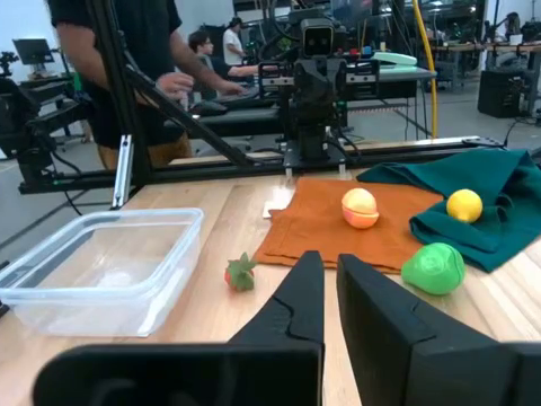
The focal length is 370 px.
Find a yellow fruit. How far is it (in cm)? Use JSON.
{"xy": [464, 206], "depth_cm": 47.7}
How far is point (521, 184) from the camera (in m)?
0.528
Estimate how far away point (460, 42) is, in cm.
520.2
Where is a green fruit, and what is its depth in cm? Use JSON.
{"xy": [434, 271], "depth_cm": 35.0}
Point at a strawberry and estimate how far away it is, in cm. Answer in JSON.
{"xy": [239, 271], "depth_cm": 39.4}
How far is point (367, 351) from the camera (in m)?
0.076
